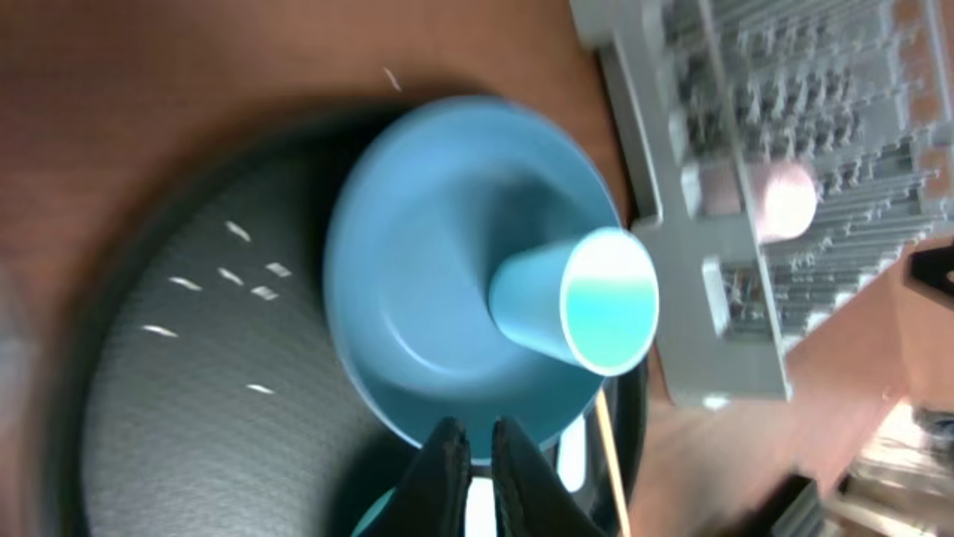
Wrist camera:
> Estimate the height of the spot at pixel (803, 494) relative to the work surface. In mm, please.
16mm
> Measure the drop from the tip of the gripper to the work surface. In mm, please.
193mm
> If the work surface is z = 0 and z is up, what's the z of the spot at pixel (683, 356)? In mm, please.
25mm
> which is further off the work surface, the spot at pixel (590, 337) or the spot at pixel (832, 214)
The spot at pixel (590, 337)
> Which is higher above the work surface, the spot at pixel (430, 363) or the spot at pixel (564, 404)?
The spot at pixel (564, 404)
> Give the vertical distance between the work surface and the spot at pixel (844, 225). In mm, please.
37mm
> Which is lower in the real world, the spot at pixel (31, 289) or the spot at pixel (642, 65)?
The spot at pixel (31, 289)
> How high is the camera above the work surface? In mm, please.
276mm
